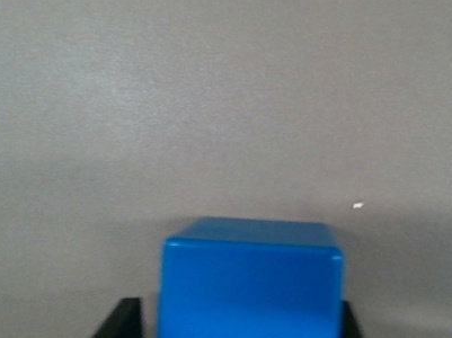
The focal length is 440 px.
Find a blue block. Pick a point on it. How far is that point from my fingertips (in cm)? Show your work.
Where the fingertips would meet: pixel (238, 320), depth ≈ 16.4 cm
Blue block: pixel (248, 329), depth ≈ 11.8 cm
Forward = object depth - fingertip depth = 11.8 - 16.4 = -4.6 cm
Right of the fingertips ≈ 0.6 cm
Down from the fingertips ≈ -1.4 cm
Total distance = √(forward² + right² + down²) = √((-4.6)² + 0.6² + (-1.4)²) = 4.8 cm
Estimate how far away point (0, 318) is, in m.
0.171
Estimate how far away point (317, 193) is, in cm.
16.5
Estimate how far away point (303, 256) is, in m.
0.118
